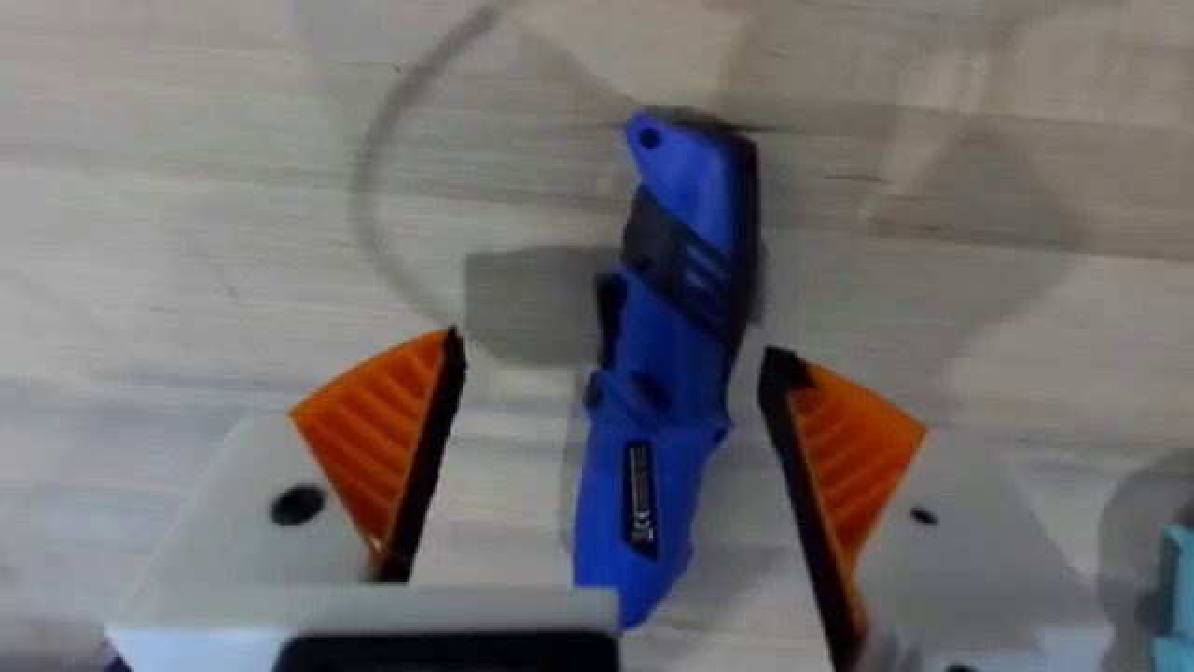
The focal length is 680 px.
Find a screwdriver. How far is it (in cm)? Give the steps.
Position in the image: (665, 383)
Edge pixels: (599, 360), (728, 381)
Span in the image = sqrt((728 - 599)^2 + (381 - 360)^2) = 131 px
True span: about 4.6 cm
Depth = focal length * true span / span in the image = 680 * 4.6 / 131 = 23.9 cm
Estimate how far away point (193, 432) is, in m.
0.294
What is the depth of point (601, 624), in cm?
10.9
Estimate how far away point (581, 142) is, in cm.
24.4
